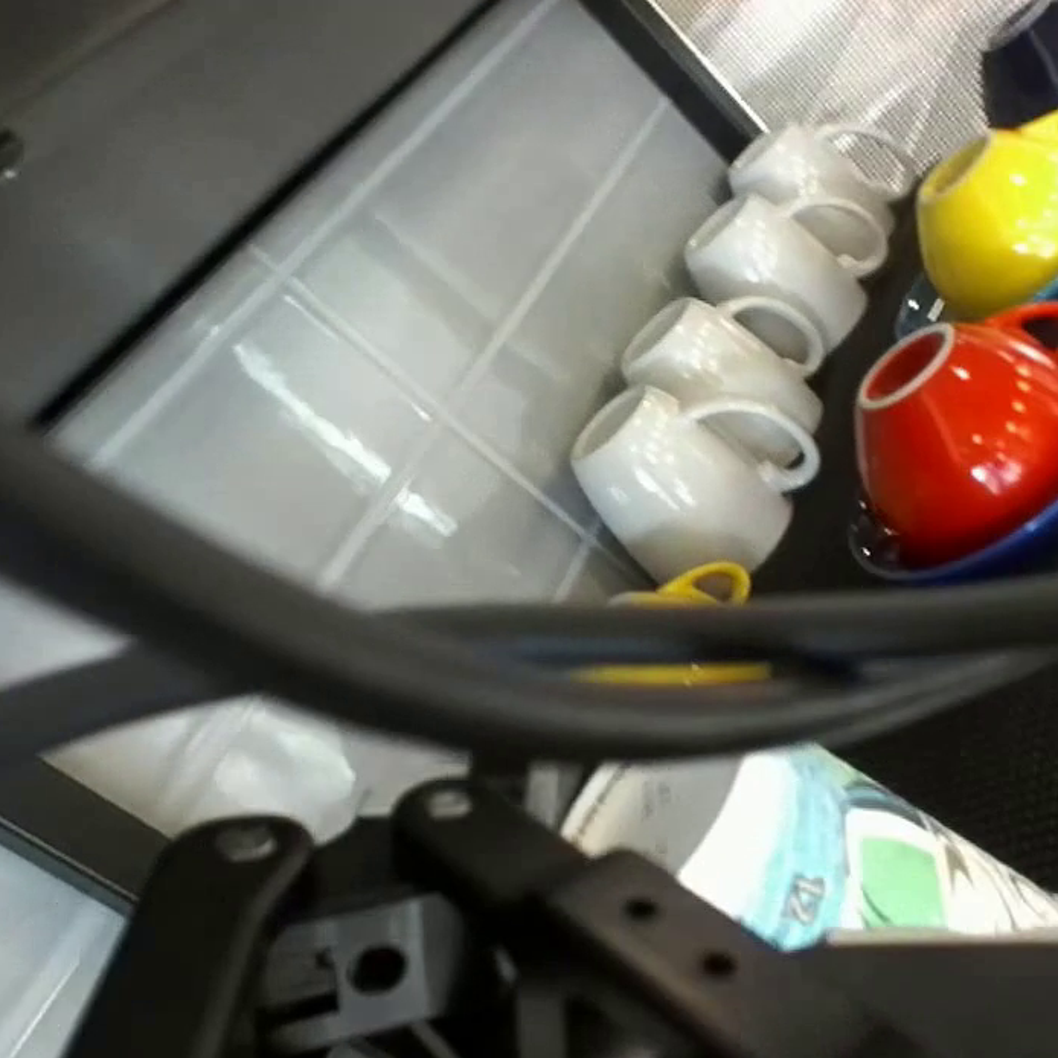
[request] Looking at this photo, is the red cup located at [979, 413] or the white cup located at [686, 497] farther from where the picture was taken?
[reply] The white cup is further away.
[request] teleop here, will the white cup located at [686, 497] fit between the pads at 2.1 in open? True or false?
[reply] False.
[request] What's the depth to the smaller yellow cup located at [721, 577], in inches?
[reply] 21.3 in.
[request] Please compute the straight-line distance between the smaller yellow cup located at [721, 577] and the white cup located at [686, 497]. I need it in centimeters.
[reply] Best guess: 4.9 cm.
